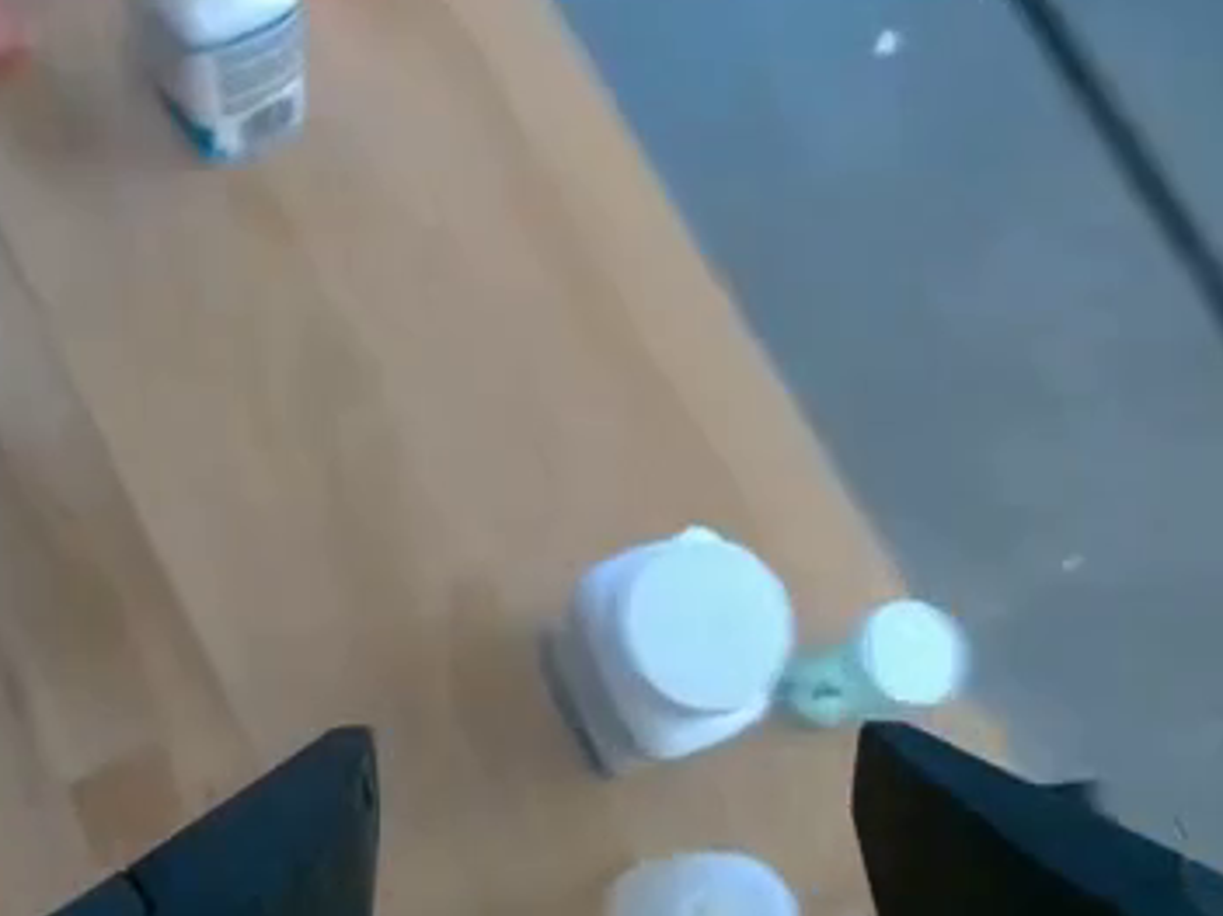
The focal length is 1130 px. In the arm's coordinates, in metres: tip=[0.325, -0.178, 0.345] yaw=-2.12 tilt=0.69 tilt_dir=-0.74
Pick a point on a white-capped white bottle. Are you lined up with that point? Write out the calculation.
White-capped white bottle: at (214, 5)
Going straight down, the gripper lands at: (446, 880)
Gap right in the picture ≈ -0.072 m
Gap up in the picture ≈ 0.215 m
Picture right, in the arm's axes = (cos(yaw), sin(yaw)) = (cos(-2.12), sin(-2.12)) = (-0.522, -0.853)
Picture up, in the arm's axes = (-sin(yaw), cos(yaw)) = (0.853, -0.522)
Move = gap right * picture right + gap up * picture up = -0.072 * (-0.522, -0.853) + 0.215 * (0.853, -0.522) = (0.221, -0.051) m
Goal = tip + move = (0.325, -0.178) + (0.221, -0.051) = (0.546, -0.229) m
Length of the move = sqrt(0.221^2 + (-0.051)^2) = 0.227 m
Lined up (within 0.02 m)? 0.227 >= 0.02, so no
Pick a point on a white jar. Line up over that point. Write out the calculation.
White jar: at (670, 642)
Going straight down, the gripper lands at: (446, 880)
Gap right in the picture ≈ 0.040 m
Gap up in the picture ≈ 0.046 m
Picture right, in the arm's axes = (cos(yaw), sin(yaw)) = (cos(-2.12), sin(-2.12)) = (-0.522, -0.853)
Picture up, in the arm's axes = (-sin(yaw), cos(yaw)) = (0.853, -0.522)
Move = gap right * picture right + gap up * picture up = 0.040 * (-0.522, -0.853) + 0.046 * (0.853, -0.522) = (0.018, -0.058) m
Goal = tip + move = (0.325, -0.178) + (0.018, -0.058) = (0.343, -0.236) m
Length of the move = sqrt(0.018^2 + (-0.058)^2) = 0.061 m
Lined up to begin with (within 0.02 m)? 0.061 >= 0.02, so no
